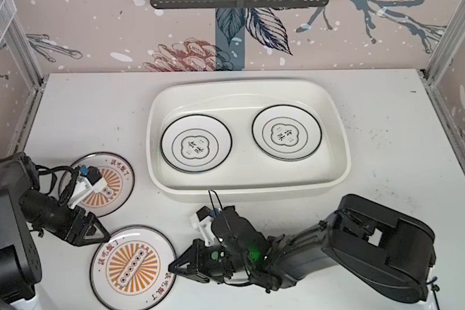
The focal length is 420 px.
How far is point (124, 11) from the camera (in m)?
1.122
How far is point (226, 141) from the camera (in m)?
1.054
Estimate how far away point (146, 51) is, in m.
1.220
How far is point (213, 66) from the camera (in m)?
1.259
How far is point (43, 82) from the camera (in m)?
1.259
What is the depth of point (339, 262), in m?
0.527
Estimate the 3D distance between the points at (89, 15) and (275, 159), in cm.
62.2
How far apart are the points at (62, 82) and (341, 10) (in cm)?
82.6
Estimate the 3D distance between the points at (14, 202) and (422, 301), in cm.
52.3
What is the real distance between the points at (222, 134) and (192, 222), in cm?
26.7
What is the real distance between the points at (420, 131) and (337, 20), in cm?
36.9
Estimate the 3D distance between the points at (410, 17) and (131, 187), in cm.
86.2
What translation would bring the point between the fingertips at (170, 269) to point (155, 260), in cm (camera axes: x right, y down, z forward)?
-3.2, -1.2, 1.5
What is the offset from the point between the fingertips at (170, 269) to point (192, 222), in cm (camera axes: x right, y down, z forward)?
4.6, -9.3, 1.8
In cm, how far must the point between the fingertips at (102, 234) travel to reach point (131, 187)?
14.3
